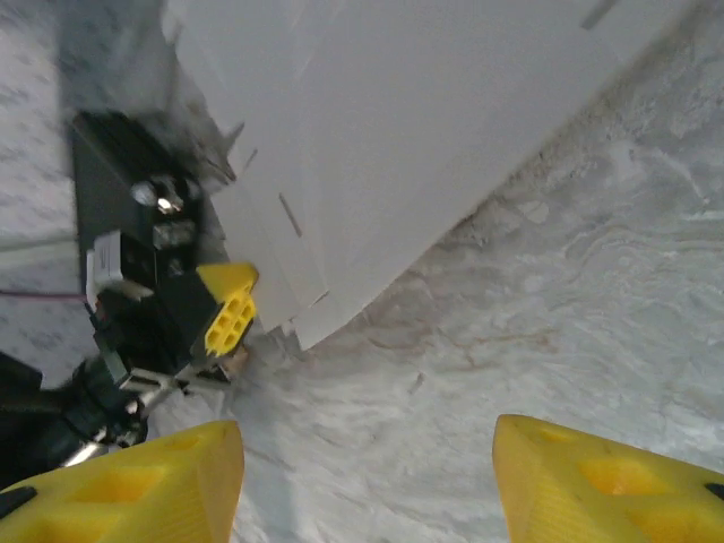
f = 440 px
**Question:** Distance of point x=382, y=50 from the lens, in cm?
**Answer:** around 26.9 centimetres

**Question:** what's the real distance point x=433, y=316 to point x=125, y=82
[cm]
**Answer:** around 49.4 centimetres

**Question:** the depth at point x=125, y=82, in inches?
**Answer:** around 21.1 inches

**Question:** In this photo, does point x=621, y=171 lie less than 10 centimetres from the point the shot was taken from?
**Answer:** no

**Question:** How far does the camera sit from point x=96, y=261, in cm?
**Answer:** around 32.5 centimetres

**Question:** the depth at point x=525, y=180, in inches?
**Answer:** around 9.0 inches

